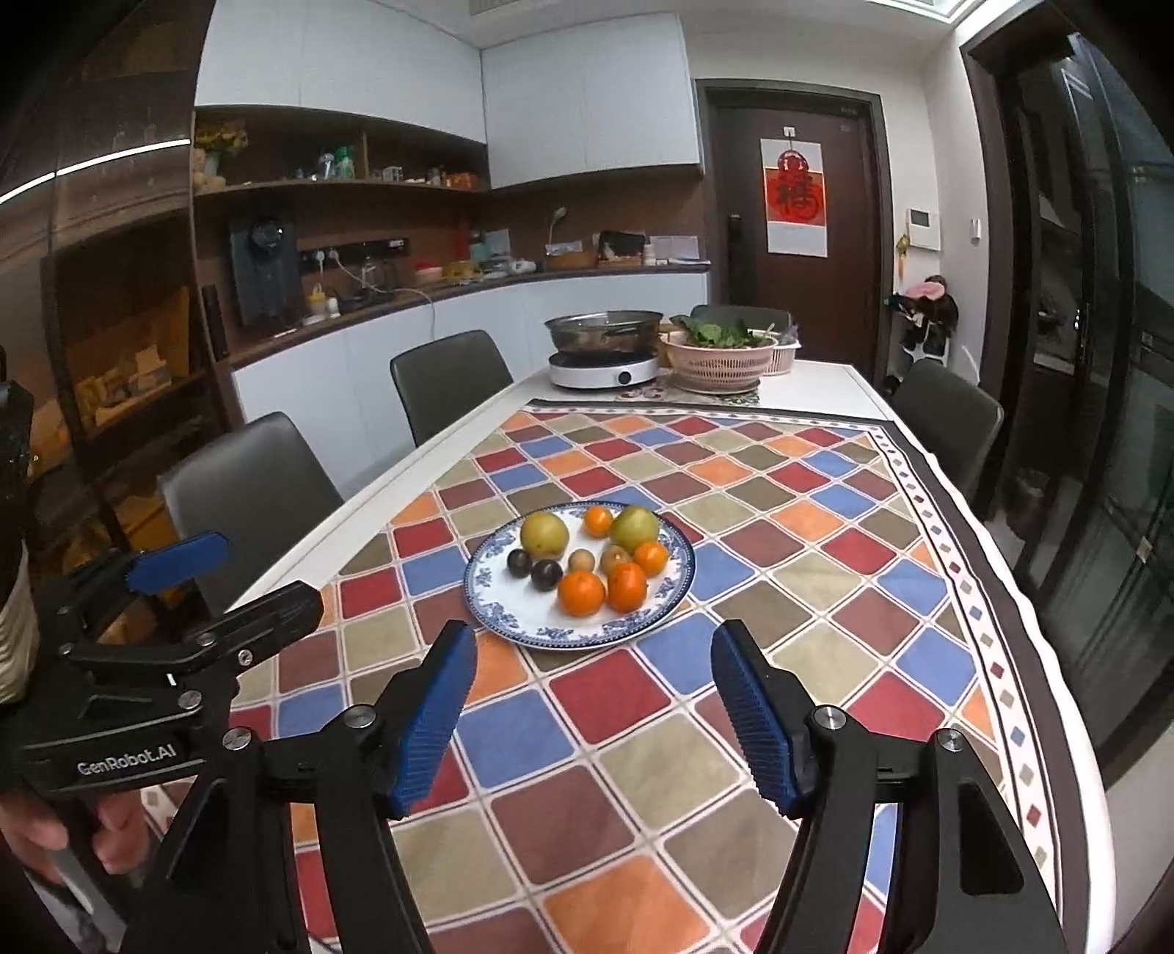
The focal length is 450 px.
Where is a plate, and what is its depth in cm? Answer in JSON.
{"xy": [507, 604], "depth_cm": 39.0}
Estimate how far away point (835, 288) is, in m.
1.970
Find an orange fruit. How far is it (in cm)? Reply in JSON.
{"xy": [580, 591], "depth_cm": 36.4}
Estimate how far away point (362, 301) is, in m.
1.433
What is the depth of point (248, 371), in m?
0.798
